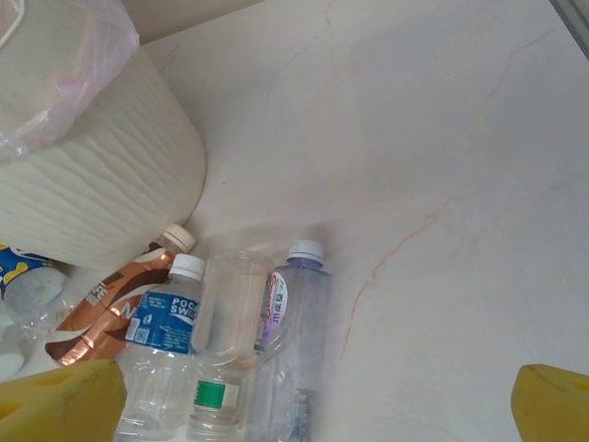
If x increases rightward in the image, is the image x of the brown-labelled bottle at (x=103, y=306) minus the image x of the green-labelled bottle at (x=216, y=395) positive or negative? Negative.
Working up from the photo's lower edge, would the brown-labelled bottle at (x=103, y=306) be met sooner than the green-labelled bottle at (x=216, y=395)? No.
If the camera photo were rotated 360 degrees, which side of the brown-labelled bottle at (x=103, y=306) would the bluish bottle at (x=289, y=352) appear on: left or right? Right.
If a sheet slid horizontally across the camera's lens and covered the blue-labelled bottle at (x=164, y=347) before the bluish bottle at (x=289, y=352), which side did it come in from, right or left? Left.
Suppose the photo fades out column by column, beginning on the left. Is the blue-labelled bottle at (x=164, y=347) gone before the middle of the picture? Yes.
